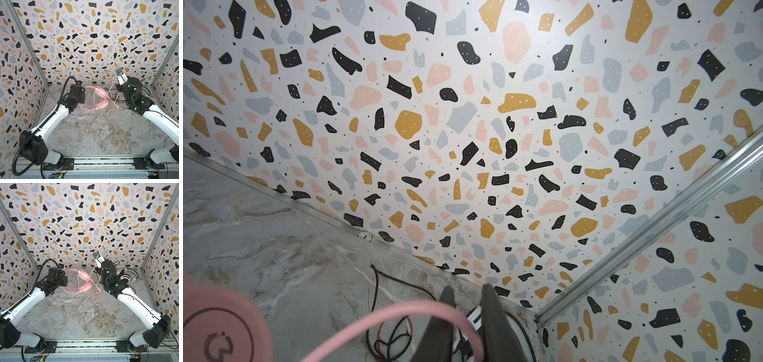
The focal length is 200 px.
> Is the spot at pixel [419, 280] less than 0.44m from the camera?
no
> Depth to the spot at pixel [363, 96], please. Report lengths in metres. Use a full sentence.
From the viewpoint of this photo, the spot at pixel [363, 96] is 0.436m away.
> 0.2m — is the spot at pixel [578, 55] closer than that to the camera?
no
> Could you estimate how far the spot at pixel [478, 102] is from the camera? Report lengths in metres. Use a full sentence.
The spot at pixel [478, 102] is at a depth of 0.427m.
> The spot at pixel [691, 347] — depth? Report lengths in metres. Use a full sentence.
The depth at the spot at pixel [691, 347] is 0.382m.
